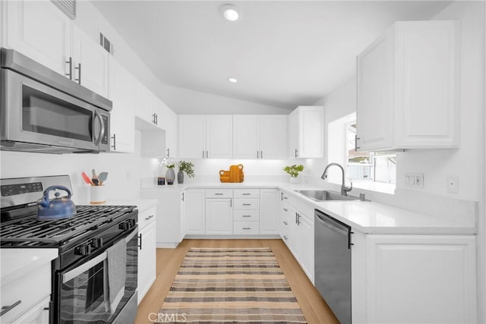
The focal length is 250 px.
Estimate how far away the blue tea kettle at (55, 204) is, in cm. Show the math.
Edges: (37, 210), (76, 210)
Actual size ~ 23.0 cm
Size in the image = 76 - 37 = 39 px
Distance = focal length * actual size / size in the image = 250 * 23.0 / 39 = 147.4 cm
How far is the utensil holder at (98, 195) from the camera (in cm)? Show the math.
Edges: (97, 185), (97, 204)
Actual size ~ 16.0 cm
Size in the image = 204 - 185 = 19 px
Distance = focal length * actual size / size in the image = 250 * 16.0 / 19 = 210.5 cm
